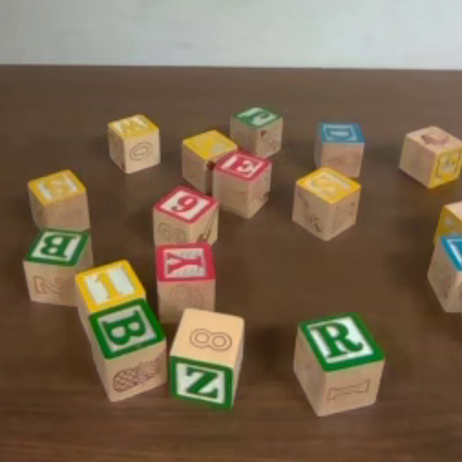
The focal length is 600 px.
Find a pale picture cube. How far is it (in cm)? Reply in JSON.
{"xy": [340, 147], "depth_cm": 42.6}
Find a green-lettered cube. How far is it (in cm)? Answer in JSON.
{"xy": [59, 256], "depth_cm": 32.9}
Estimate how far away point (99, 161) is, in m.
0.471
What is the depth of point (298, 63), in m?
0.616
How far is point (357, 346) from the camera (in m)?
0.268
